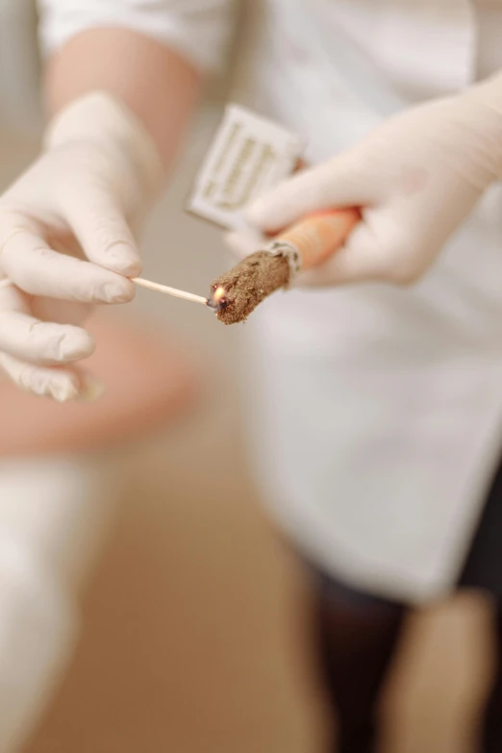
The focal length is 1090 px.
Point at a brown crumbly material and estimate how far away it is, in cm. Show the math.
Position in the image: (250, 285)
Edge pixels: (216, 315), (282, 256)
Size in the image = sqrt((282 - 216)^2 + (315 - 256)^2) = 89 px
Actual size ≈ 4.0 cm
Distance = focal length * actual size / size in the image = 1090 * 4.0 / 89 = 49.0 cm
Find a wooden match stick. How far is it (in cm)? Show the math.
Position in the image: (170, 290)
Edge pixels: (133, 279), (208, 302)
Size in the image = sqrt((208 - 133)^2 + (302 - 279)^2) = 78 px
Actual size ≈ 3.6 cm
Distance = focal length * actual size / size in the image = 1090 * 3.6 / 78 = 50.3 cm
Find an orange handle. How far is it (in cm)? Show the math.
Position in the image: (319, 235)
Edge pixels: (294, 247), (360, 213)
Size in the image = sqrt((360 - 294)^2 + (247 - 213)^2) = 74 px
Actual size ≈ 3.9 cm
Distance = focal length * actual size / size in the image = 1090 * 3.9 / 74 = 57.4 cm
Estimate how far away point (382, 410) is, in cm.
84.1
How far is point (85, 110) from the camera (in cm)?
62.9
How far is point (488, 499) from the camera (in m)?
0.848
